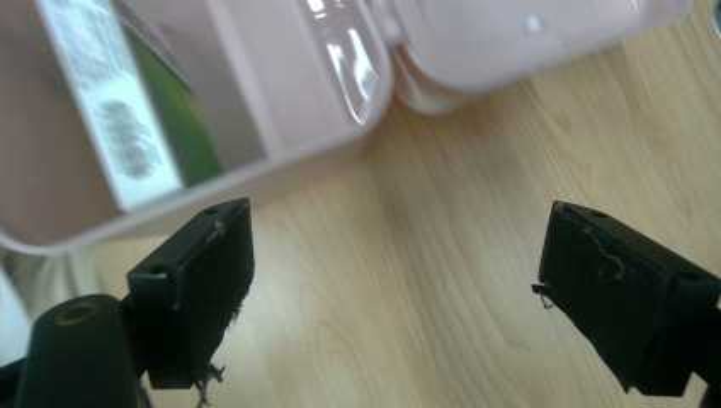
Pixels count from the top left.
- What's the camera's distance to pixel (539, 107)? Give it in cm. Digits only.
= 27.4
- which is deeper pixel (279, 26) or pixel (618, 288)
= pixel (279, 26)
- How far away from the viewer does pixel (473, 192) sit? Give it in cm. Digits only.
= 26.9
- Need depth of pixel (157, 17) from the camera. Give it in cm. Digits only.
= 26.1
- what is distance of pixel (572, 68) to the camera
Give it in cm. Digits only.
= 27.7
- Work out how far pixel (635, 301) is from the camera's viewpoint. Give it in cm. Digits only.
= 6.8
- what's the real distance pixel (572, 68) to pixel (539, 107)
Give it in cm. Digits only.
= 4.0
